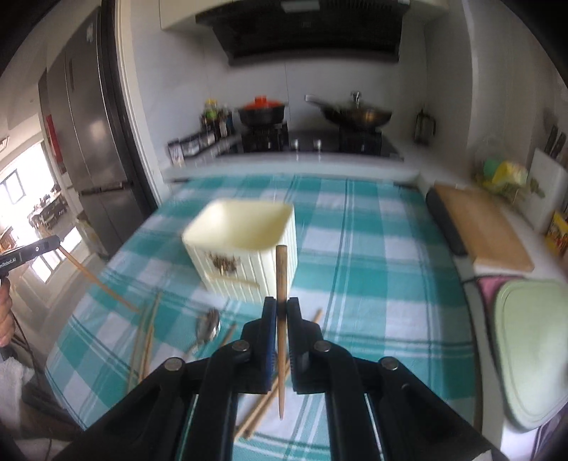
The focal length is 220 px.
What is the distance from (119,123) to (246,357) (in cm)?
101.2

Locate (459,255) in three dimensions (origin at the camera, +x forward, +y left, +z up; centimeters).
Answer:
(32.6, -35.7, -2.0)

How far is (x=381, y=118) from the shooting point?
0.69 m

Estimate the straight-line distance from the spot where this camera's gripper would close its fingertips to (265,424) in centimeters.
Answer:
21.2

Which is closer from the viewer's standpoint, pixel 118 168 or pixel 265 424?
pixel 265 424

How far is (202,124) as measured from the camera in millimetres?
1042

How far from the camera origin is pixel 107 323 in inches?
13.18

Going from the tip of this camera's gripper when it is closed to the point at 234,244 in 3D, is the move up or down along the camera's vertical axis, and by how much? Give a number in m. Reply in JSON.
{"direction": "up", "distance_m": 0.038}

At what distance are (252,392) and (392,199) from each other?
631 mm

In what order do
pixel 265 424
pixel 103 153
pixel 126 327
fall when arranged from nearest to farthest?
pixel 265 424 → pixel 126 327 → pixel 103 153

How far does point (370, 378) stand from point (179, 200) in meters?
0.77

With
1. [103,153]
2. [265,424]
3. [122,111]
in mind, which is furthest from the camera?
[103,153]

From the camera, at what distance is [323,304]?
1.147ft

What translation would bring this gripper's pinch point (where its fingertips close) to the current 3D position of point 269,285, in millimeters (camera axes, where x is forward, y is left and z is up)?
(190, 17, -23)

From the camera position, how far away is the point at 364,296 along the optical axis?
0.35 m

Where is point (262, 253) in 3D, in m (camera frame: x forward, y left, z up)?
(0.275, 0.022, -0.010)

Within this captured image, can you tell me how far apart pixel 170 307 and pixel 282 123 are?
0.91 metres

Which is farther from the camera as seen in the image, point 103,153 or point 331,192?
point 103,153

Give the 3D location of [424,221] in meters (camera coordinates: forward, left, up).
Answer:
(0.485, -0.381, 0.064)

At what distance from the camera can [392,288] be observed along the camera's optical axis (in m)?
0.35

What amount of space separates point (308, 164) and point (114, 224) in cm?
124.4

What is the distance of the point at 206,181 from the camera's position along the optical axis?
0.78 m

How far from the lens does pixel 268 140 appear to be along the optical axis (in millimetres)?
885

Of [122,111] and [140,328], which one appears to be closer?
[140,328]

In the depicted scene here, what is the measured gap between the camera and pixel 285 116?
1.08 meters

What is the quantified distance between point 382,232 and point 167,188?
89.4 cm

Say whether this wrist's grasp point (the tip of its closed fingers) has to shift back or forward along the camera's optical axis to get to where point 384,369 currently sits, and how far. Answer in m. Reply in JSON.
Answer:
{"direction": "back", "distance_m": 0.065}
